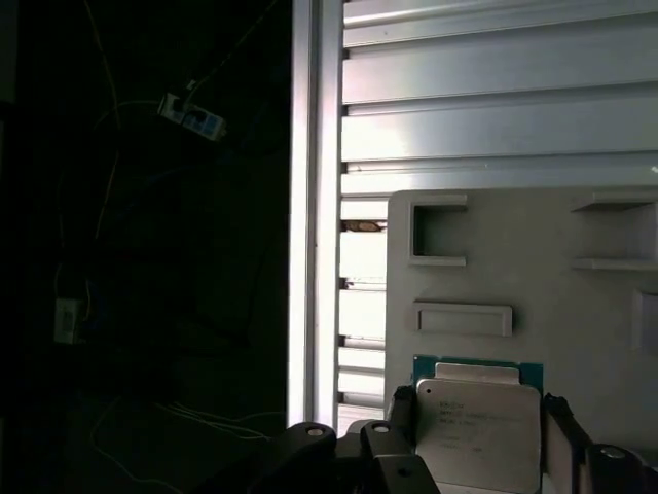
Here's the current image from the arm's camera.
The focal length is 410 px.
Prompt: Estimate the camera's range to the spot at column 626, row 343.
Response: That's 0.223 metres.

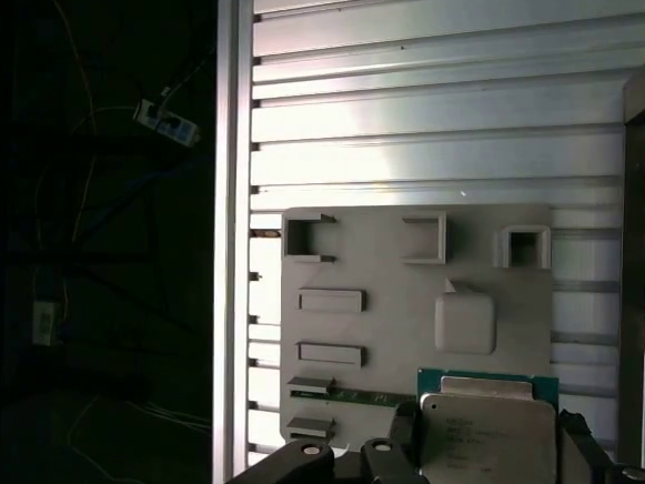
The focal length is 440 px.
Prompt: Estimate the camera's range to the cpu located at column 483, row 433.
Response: That's 0.155 metres.

